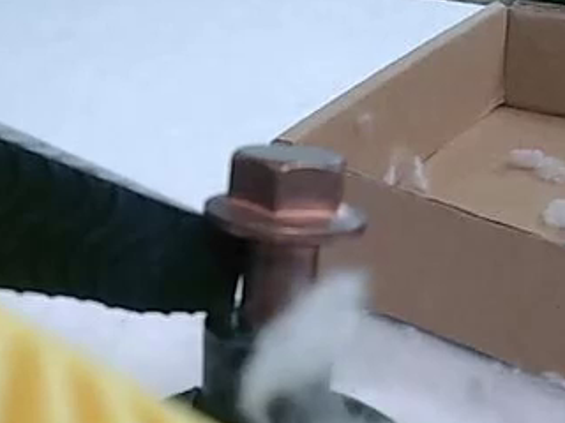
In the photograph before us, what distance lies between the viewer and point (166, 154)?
1.083 ft

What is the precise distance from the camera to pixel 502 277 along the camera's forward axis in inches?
7.30

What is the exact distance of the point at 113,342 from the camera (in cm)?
22.3

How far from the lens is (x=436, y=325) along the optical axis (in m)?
0.201

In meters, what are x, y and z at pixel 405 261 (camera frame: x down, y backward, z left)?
(0.013, -0.201, -0.031)

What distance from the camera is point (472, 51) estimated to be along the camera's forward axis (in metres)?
0.304

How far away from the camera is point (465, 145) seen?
0.307 m

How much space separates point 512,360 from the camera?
192 mm

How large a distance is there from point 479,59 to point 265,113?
9.9 centimetres

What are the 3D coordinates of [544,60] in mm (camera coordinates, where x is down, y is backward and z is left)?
(-59, -320, -103)

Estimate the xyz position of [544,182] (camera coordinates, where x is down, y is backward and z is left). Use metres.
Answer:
(-0.010, -0.280, -0.092)

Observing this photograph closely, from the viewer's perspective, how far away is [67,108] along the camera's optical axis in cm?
37.9

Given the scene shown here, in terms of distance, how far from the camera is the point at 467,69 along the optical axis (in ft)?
0.999
